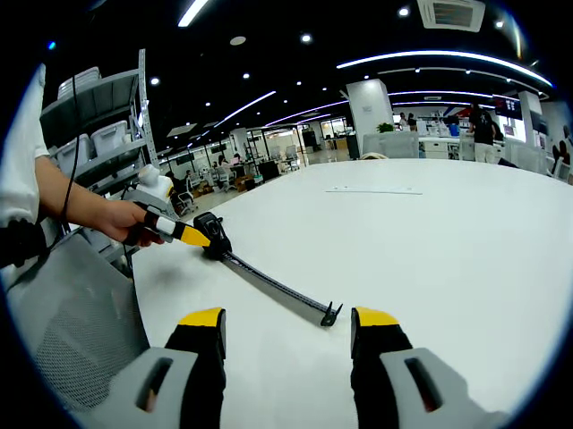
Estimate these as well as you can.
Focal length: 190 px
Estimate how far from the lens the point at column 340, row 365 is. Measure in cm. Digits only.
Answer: 12.1
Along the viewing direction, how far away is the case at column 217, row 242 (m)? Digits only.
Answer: 0.339
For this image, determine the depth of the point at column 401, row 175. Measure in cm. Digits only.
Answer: 57.6
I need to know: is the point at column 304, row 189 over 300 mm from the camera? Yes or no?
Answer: yes
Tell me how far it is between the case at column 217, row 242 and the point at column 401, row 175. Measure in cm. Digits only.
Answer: 62.1
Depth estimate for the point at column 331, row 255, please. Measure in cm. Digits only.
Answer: 27.8
